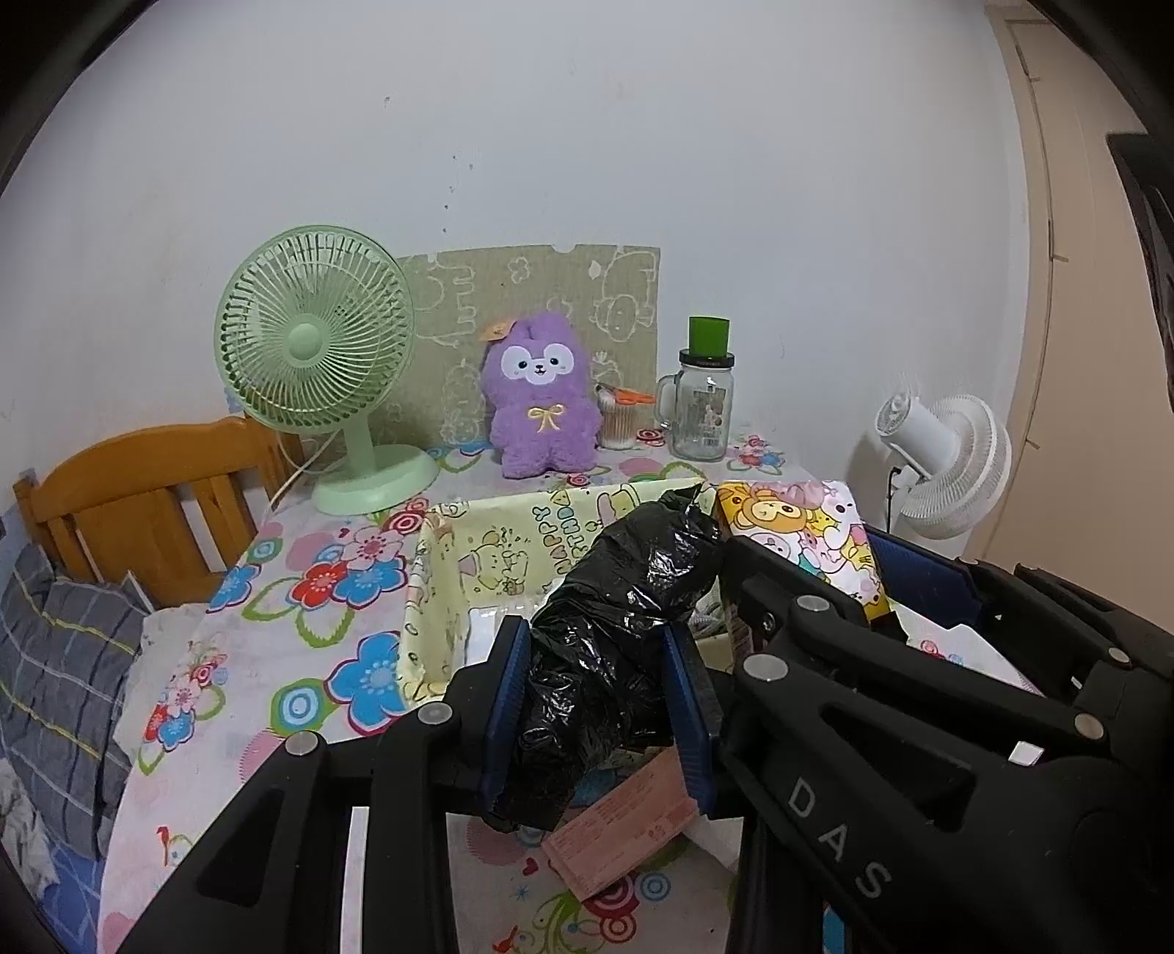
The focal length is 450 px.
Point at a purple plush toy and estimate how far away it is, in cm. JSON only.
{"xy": [536, 382], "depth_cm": 52.6}
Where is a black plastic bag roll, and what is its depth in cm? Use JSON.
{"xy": [593, 680], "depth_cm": 10.7}
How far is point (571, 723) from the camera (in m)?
0.098
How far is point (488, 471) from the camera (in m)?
0.569
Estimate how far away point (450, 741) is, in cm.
7.3
